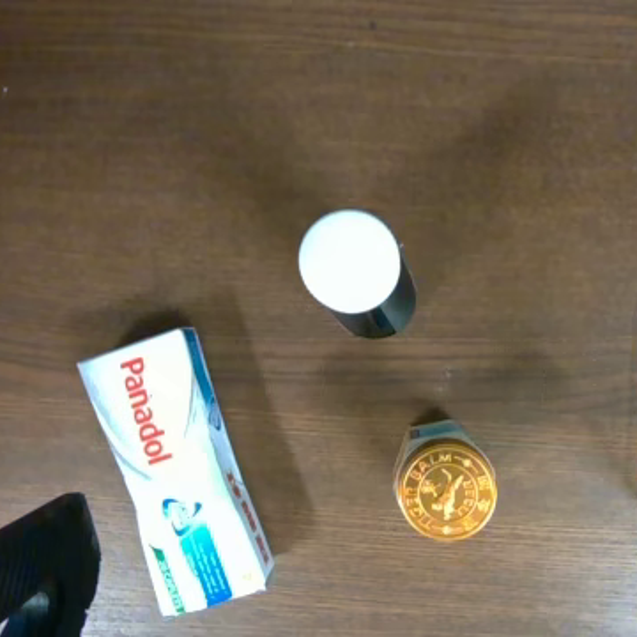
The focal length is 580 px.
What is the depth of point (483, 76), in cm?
27.9
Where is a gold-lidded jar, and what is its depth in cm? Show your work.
Location: (445, 487)
Edges: (395, 491), (492, 471)
Size in pixels = sqrt((492 - 395)^2 + (491 - 471)^2) = 99 px
Real size: about 3.9 cm
Distance from the camera = focal length * real size / size in pixels = 580 * 3.9 / 99 = 22.8 cm
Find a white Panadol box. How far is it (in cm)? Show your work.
Location: (147, 381)
Edges: (134, 343), (222, 601)
Size in pixels = sqrt((222 - 134)^2 + (601 - 343)^2) = 273 px
Real size: about 11.9 cm
Distance from the camera = focal length * real size / size in pixels = 580 * 11.9 / 273 = 25.3 cm
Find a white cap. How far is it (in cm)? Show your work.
Location: (351, 250)
Edges: (299, 261), (400, 261)
Size in pixels = 400 - 299 = 101 px
Real size: about 3.0 cm
Distance from the camera = focal length * real size / size in pixels = 580 * 3.0 / 101 = 17.2 cm
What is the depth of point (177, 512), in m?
0.248
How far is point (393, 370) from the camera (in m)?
0.279
